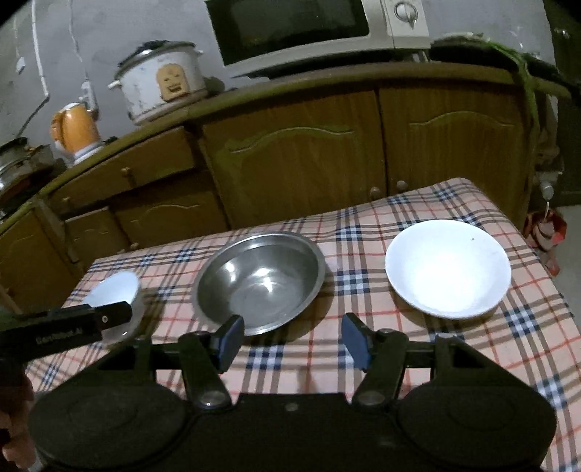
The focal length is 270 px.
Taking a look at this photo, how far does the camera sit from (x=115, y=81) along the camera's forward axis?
0.56 meters

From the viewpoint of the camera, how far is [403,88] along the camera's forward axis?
39.7 centimetres

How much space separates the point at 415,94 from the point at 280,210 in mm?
381

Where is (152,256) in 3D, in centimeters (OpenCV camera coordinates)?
(-28.8, 0.1, 50.8)

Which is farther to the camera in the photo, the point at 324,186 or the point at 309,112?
the point at 324,186

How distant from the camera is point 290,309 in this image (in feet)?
1.03

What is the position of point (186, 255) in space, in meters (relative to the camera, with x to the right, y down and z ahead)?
(-0.195, 0.000, 0.476)

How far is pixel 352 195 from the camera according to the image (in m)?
0.55

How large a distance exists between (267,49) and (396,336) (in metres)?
0.59

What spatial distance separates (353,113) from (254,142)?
0.20 m

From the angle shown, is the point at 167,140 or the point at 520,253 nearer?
the point at 520,253

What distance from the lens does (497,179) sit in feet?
1.50

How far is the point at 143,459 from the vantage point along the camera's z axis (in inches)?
1.31

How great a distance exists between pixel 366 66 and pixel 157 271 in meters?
0.54

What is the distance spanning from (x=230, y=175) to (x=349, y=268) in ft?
1.18

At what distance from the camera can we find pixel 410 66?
36.5 cm

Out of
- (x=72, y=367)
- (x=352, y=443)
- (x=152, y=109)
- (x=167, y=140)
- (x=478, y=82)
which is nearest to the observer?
(x=352, y=443)

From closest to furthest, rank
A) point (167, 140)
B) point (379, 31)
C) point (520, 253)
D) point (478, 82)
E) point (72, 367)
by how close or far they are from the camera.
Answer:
point (520, 253), point (72, 367), point (478, 82), point (379, 31), point (167, 140)

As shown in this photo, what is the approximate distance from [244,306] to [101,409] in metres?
0.30

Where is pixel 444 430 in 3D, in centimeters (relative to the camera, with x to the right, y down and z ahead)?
(3.1, 3.6, 4.0)

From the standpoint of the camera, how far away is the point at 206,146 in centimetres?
52.9

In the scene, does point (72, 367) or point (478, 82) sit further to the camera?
point (478, 82)

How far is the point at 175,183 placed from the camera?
60.2cm
